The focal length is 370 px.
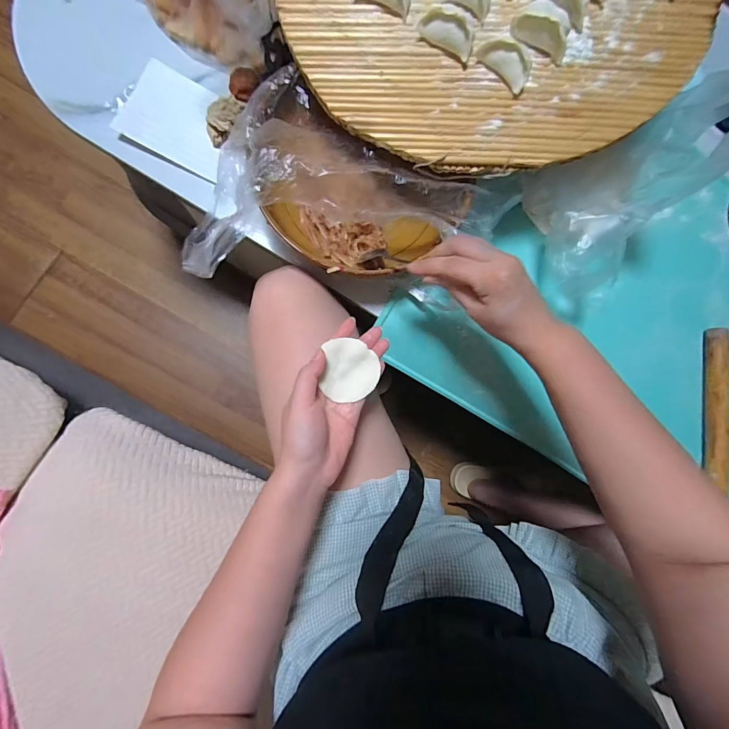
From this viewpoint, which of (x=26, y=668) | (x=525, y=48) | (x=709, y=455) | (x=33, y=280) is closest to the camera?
(x=525, y=48)

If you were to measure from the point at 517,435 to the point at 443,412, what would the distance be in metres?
0.384

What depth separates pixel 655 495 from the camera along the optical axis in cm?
28.7

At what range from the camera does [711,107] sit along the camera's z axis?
35.5 cm

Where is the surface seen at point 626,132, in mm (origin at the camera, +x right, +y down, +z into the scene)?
(271, -240, 383)

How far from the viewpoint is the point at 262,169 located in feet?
1.084

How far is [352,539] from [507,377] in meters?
0.276

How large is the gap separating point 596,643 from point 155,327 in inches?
36.29

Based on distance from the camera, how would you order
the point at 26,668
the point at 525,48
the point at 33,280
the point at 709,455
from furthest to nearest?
1. the point at 33,280
2. the point at 709,455
3. the point at 26,668
4. the point at 525,48

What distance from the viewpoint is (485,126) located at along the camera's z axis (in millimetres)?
375

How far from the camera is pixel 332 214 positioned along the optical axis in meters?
0.422

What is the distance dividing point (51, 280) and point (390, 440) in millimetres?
858

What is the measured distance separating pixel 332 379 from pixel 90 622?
388 mm

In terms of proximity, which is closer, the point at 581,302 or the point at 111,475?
the point at 111,475

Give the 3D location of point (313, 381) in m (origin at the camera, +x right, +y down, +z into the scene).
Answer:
(-0.044, 0.015, 0.320)

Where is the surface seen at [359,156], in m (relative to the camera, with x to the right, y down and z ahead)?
(-0.006, -0.218, 0.389)

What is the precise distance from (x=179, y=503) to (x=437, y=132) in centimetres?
49.6

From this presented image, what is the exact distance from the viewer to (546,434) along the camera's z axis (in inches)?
18.82

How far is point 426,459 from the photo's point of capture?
89.2 cm

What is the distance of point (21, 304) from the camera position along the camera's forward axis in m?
0.803

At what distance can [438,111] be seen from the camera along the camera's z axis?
377 mm

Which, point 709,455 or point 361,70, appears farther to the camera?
point 709,455

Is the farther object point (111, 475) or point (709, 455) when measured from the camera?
point (709, 455)
